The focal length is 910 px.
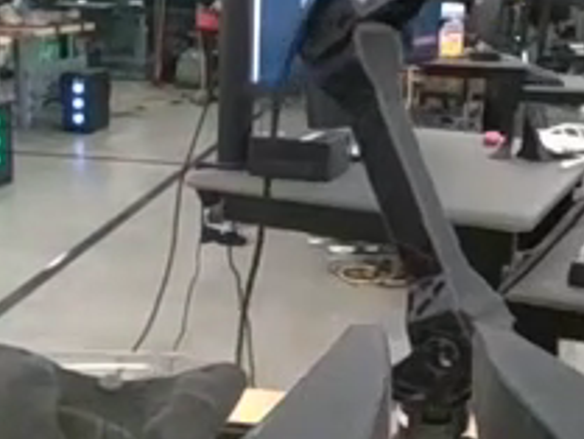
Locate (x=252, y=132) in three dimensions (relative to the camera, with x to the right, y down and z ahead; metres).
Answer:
(-0.051, -0.117, 1.216)

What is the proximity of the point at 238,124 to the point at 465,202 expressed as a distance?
308 millimetres

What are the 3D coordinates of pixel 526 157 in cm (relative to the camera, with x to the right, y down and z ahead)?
(37.0, -9.7, 140.5)

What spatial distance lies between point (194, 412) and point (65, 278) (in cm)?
342.8

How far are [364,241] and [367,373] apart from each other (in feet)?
3.435

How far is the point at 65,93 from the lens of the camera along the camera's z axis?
632.4 centimetres

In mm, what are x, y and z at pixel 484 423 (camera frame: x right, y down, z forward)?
(21, 22, 98)

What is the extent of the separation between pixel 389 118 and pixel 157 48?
19.037 feet

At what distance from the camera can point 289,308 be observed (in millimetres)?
3570

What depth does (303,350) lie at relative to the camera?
317.1cm

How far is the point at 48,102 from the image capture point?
652.1cm

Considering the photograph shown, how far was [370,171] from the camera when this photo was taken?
2.390 feet

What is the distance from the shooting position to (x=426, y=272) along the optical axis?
0.715m

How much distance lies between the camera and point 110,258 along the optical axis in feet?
13.688

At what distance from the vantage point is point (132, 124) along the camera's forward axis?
6.815 meters

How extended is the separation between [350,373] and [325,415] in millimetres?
11

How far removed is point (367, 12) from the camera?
2.254 feet

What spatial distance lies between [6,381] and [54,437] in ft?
0.152
